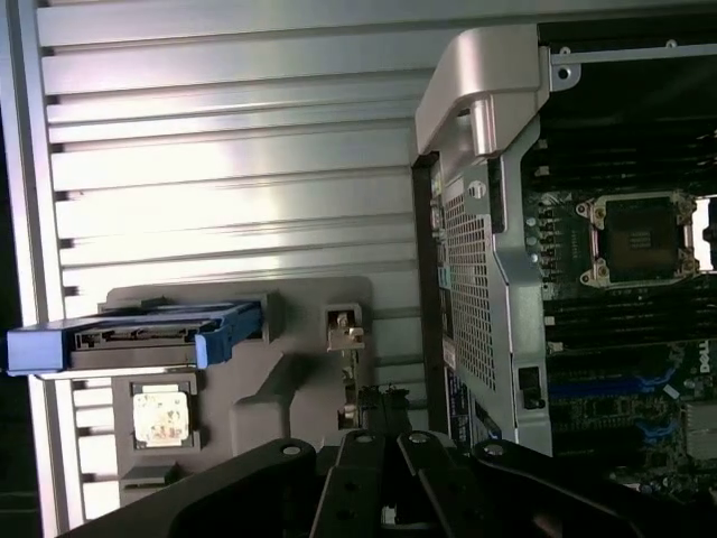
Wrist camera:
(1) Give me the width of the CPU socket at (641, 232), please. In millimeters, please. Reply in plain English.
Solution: Width-wise, the CPU socket at (641, 232) comes in at 81mm.
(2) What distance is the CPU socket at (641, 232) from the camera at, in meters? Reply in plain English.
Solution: The CPU socket at (641, 232) has a depth from the camera of 0.35m.
